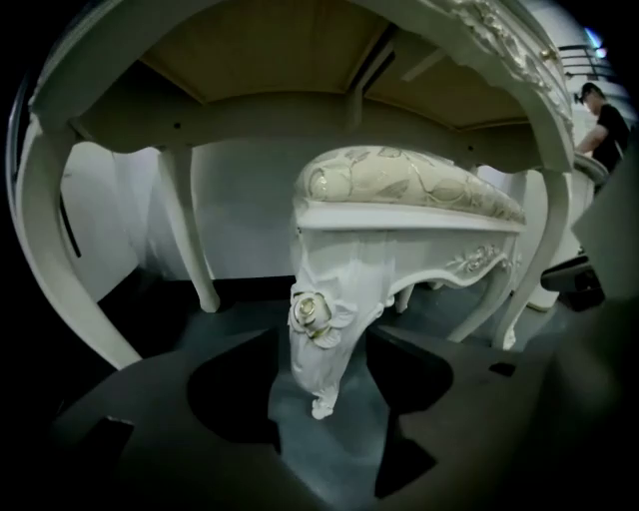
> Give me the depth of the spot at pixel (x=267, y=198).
0.411 m.
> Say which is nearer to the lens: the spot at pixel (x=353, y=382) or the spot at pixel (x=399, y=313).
The spot at pixel (x=353, y=382).
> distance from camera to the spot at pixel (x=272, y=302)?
0.536 m.
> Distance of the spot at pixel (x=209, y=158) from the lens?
0.319 m.
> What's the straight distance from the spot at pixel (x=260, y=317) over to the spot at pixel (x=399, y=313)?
0.488 m.
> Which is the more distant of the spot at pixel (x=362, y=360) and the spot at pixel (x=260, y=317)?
The spot at pixel (x=260, y=317).
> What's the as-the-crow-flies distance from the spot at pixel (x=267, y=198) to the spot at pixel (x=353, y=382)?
0.538 m.
